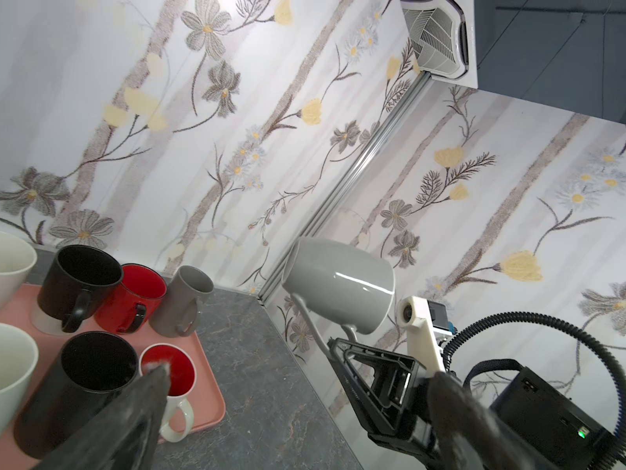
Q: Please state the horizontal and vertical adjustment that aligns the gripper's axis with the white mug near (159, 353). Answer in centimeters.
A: left by 20.3, then down by 24.0
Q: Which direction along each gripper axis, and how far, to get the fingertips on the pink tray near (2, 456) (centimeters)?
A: left by 29.7, then down by 22.0, then forward by 8.5
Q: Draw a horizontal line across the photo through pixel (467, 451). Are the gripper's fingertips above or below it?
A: above
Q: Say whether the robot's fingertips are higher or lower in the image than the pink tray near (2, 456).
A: higher
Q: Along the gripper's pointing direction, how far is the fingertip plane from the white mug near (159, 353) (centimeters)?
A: 21.6
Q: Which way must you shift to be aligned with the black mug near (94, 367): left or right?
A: left
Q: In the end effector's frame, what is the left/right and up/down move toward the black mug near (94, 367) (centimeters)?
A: left by 25.8, then down by 20.8
